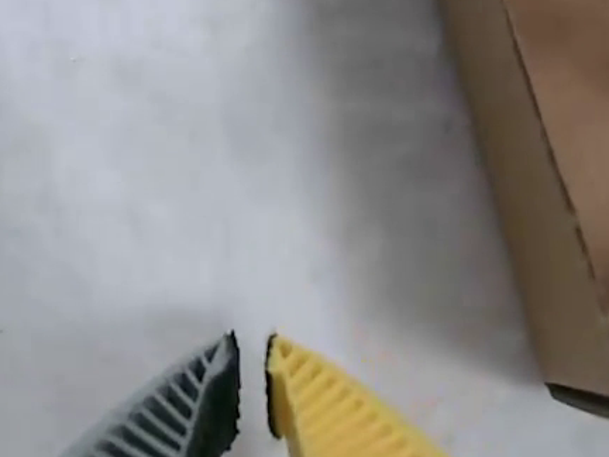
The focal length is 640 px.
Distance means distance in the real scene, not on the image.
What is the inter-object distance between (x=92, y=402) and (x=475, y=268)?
10.2cm

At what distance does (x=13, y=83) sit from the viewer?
0.579ft

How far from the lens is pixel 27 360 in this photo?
0.161 m

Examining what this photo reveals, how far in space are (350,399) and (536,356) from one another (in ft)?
0.227

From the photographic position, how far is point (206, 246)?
165mm

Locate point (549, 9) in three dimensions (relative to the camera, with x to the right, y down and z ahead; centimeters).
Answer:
(6.4, -5.7, 17.1)

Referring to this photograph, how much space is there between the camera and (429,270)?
16.1 centimetres

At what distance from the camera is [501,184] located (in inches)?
6.09

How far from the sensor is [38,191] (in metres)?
0.170

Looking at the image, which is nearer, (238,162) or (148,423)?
(148,423)

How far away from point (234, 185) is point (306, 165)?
0.020 m

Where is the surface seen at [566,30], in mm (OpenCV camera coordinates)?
(68, -51, 170)

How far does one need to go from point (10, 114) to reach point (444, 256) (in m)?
0.124

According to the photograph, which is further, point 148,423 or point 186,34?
point 186,34

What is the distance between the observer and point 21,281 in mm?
166

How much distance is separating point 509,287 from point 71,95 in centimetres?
12.7

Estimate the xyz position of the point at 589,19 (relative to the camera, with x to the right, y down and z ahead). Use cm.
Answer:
(7.4, -5.4, 17.0)

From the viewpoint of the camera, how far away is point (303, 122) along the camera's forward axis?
0.170 metres

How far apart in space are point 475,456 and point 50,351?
10.9cm

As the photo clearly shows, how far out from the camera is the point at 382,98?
0.171m

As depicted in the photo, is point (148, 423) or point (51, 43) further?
point (51, 43)
